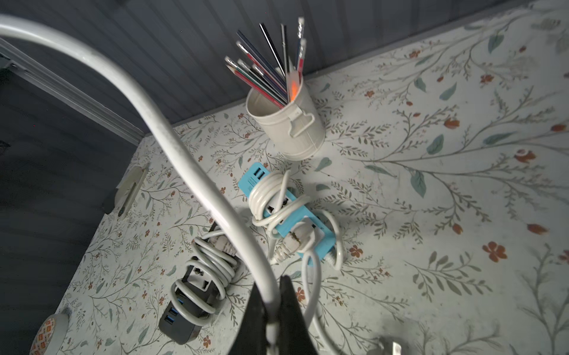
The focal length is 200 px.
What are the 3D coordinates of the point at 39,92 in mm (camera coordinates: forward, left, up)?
(601, 715, 232)

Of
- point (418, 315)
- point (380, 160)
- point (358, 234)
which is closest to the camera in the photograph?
point (418, 315)

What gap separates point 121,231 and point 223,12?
57.3 centimetres

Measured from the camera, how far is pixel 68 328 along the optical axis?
0.48 m

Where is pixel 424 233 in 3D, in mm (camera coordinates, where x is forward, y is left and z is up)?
(226, -169, -63)

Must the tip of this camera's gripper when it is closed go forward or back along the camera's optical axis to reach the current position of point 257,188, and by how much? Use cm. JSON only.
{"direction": "forward", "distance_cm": 17.7}

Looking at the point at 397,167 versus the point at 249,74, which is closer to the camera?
the point at 397,167

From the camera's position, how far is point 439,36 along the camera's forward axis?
32.3cm

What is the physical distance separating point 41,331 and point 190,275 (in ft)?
1.78

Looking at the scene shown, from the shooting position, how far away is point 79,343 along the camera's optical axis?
0.44 m

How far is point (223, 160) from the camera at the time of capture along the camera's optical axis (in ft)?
1.52

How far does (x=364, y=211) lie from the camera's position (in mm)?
268

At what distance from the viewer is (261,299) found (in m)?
0.07

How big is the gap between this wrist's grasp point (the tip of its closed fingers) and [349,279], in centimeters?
18.6

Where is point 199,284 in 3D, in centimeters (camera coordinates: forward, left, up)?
(28.5, 10.9, -14.7)

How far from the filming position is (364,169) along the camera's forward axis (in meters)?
0.29

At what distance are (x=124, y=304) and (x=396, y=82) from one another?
0.66m

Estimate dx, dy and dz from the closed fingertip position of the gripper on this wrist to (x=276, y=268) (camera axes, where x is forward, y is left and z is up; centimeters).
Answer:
(19.8, 0.0, -7.9)

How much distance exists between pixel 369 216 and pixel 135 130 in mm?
893

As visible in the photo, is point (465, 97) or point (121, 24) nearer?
point (465, 97)

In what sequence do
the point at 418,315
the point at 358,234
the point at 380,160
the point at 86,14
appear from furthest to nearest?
1. the point at 86,14
2. the point at 380,160
3. the point at 358,234
4. the point at 418,315

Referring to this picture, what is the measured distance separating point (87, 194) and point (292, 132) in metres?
0.77

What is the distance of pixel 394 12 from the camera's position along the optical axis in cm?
34.5

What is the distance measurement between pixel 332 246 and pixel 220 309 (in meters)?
0.20

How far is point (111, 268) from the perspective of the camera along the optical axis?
19.66 inches

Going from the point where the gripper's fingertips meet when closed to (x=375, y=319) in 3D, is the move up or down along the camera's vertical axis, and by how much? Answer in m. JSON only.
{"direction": "down", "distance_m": 0.096}
